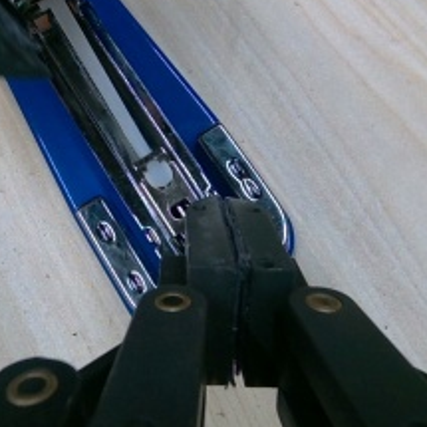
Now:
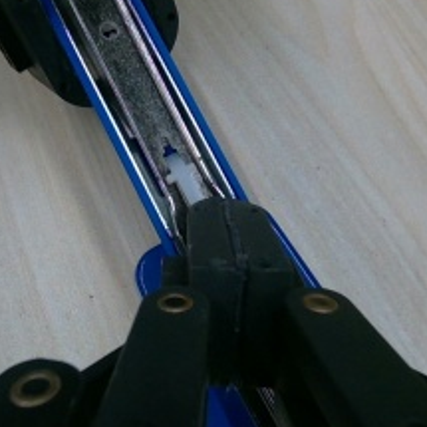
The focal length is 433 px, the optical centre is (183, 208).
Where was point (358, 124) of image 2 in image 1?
out of view
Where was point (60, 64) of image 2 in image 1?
moved
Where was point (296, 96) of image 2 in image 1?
out of view
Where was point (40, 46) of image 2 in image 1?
moved
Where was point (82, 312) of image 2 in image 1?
out of view
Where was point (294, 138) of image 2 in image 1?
out of view
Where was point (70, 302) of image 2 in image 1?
out of view
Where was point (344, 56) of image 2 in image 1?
out of view
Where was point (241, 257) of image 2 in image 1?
on the gripper
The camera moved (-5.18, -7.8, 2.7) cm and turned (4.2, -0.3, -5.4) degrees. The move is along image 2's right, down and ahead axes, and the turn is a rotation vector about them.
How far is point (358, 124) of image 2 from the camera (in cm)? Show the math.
In image 1: out of view, so can't triangulate
Depth by eye ≈ 16.0 cm
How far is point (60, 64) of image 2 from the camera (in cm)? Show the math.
In image 1: it moved, so can't triangulate
Depth by eye ≈ 12.7 cm
